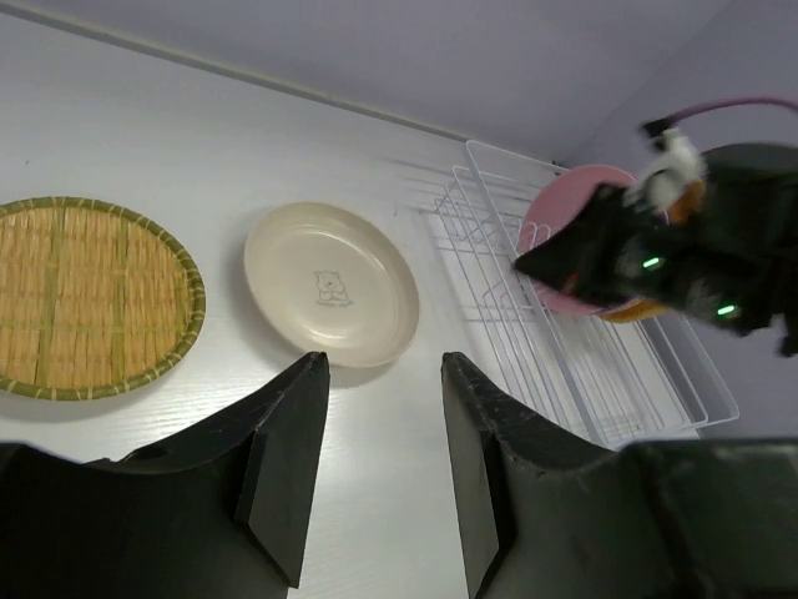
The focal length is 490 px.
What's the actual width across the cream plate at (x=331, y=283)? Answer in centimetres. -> Approx. 19.8 centimeters
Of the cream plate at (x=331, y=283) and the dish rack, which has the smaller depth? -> The cream plate
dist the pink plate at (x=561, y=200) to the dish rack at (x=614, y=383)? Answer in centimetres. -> Approx. 27.5 centimeters
